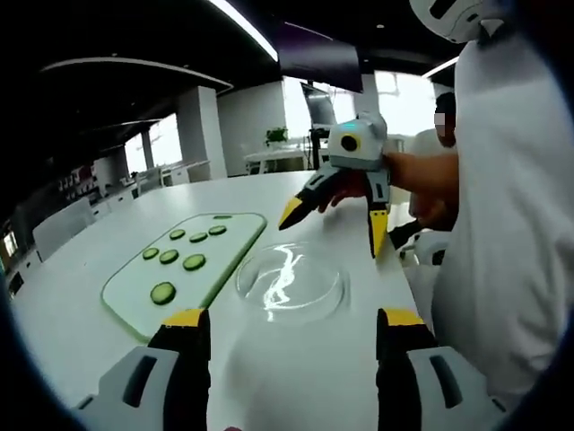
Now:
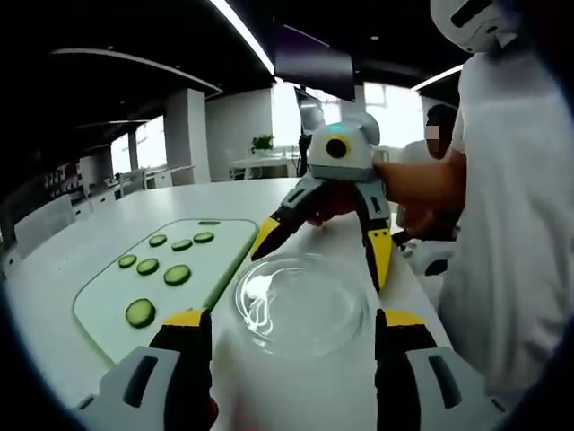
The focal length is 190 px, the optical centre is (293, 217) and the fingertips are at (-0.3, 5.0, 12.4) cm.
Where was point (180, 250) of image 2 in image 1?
[197, 242]
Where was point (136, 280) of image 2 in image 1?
[159, 268]
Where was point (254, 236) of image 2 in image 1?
[262, 227]
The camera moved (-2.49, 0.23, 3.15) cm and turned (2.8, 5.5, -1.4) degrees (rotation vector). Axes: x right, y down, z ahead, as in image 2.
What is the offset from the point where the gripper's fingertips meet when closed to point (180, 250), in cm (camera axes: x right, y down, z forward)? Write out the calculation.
Match in image 1: (197, 242)
Lens distortion: too large to triangulate
Estimated depth: about 22.0 cm
Right of the camera: about -15.1 cm
Down from the camera: about 4.4 cm
From the fingertips = (right, down, depth) - fingertips = (-15.1, 4.4, 22.0) - (-0.3, 5.0, 12.4) = (-14.8, -0.6, 9.6) cm
Between the fingers? no
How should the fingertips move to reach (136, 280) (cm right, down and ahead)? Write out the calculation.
Match in image 1: (159, 268)
Lens distortion: too large to triangulate
Estimated depth: about 15.3 cm
Right of the camera: about -17.9 cm
Down from the camera: about 7.2 cm
From the fingertips = (right, down, depth) - fingertips = (-17.9, 7.2, 15.3) - (-0.3, 5.0, 12.4) = (-17.6, 2.2, 2.9) cm
Between the fingers? no
